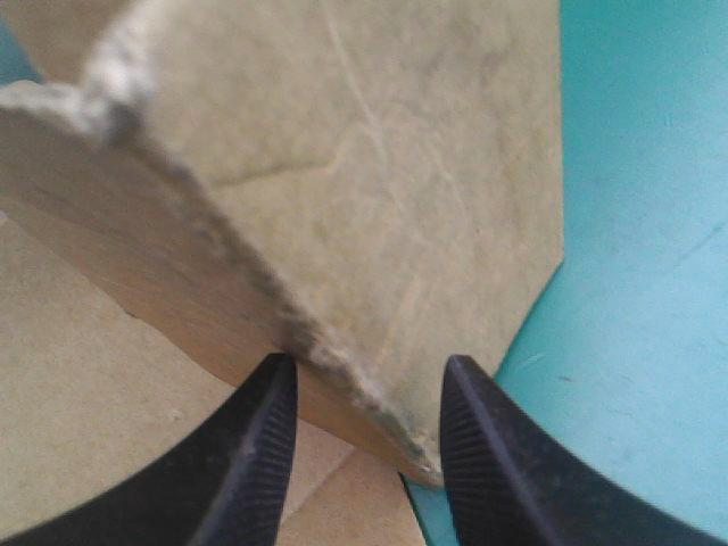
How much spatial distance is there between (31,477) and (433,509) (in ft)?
0.62

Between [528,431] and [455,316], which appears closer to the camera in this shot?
[528,431]

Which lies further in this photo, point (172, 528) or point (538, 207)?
point (538, 207)

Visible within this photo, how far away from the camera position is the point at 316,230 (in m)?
0.10

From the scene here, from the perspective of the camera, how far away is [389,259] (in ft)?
0.40

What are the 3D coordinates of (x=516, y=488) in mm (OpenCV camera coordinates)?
(20, 31, 72)

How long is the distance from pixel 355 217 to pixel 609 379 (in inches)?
5.63

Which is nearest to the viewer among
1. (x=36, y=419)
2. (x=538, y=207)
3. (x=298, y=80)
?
(x=298, y=80)

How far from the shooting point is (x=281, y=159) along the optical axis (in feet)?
0.28

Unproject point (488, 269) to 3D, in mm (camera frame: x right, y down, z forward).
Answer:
(38, 7, 171)

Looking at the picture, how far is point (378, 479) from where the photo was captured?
8.31 inches

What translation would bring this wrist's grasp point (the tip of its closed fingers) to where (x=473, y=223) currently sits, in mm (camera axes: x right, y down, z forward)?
(29, -38, 29)

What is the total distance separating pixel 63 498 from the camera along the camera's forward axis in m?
0.25

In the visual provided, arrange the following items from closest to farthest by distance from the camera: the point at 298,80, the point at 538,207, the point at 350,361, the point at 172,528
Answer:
the point at 172,528 → the point at 298,80 → the point at 350,361 → the point at 538,207

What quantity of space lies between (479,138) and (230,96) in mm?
79

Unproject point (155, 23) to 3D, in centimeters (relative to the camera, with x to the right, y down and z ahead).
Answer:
(-2.4, -2.6, 6.6)

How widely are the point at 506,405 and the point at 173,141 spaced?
6.8 centimetres

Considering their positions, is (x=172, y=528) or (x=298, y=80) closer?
(x=172, y=528)

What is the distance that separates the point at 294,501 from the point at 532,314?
11.8cm

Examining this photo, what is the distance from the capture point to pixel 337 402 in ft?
0.47

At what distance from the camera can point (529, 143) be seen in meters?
0.17

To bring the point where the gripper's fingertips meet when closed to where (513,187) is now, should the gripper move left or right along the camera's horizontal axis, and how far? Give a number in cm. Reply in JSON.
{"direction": "right", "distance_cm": 4.3}

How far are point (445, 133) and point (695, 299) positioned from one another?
0.14m

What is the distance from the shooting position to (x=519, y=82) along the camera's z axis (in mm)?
146

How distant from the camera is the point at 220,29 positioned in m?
0.07

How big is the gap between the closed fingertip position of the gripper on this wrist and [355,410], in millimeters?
21

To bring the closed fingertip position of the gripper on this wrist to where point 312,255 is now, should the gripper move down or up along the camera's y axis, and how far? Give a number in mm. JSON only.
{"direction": "up", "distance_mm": 31}
